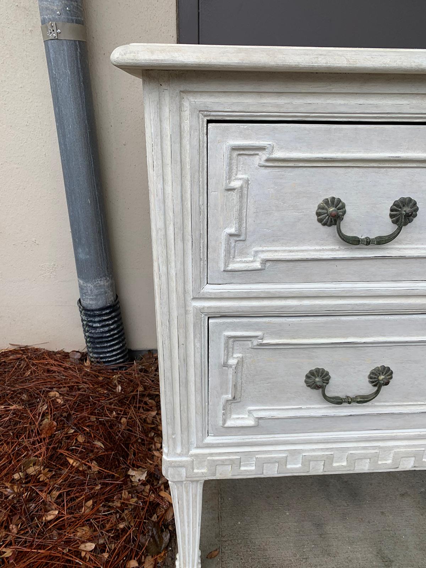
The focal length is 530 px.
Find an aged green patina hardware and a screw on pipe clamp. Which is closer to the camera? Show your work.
Aged green patina hardware: at (338, 211), depth ≈ 80.1 cm
Screw on pipe clamp: at (64, 31), depth ≈ 118.9 cm
Comparison: 80.1 < 118.9
Closer: aged green patina hardware
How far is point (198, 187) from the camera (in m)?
0.786
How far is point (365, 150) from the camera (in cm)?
78.2
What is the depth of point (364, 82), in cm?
75.5
